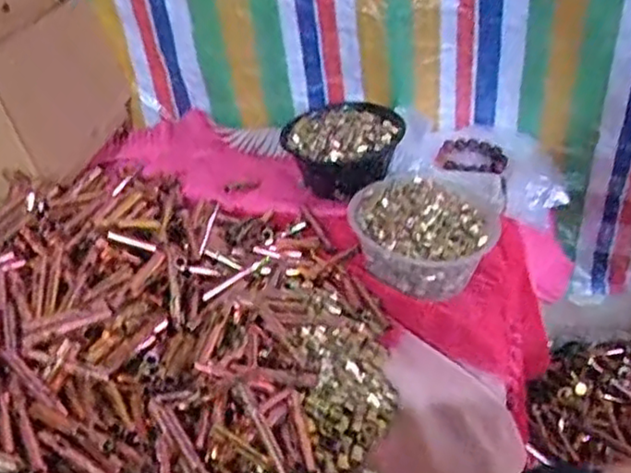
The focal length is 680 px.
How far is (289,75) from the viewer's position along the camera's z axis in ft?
3.325

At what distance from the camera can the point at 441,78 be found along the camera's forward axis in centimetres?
97.4

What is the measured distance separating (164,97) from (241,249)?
1.323 feet

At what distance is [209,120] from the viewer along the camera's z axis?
1.064 m

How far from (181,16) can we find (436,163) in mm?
419

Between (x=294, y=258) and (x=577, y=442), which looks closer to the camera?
(x=294, y=258)

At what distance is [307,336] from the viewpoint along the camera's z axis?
685 mm

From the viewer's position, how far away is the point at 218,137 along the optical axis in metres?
1.039

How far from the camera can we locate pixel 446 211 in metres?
0.746

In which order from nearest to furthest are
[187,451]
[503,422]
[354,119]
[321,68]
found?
1. [187,451]
2. [503,422]
3. [354,119]
4. [321,68]

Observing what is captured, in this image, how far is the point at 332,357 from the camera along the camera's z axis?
66.8cm

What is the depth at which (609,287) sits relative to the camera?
3.733 feet

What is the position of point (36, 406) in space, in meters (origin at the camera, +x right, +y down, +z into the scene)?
(-0.230, 0.140, 0.563)

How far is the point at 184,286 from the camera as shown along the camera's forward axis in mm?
715

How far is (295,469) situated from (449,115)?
0.634 m

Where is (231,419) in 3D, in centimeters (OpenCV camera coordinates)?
(-7.4, 16.1, 60.0)

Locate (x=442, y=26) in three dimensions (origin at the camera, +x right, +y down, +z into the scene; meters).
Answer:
(0.174, -0.288, 0.935)

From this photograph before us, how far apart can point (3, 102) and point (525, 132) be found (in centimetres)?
70.4

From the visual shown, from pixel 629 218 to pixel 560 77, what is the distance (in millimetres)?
299

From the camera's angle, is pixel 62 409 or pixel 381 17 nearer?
pixel 62 409

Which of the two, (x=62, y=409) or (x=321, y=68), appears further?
(x=321, y=68)

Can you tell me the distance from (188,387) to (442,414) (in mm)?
225

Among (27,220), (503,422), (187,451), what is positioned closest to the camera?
(187,451)
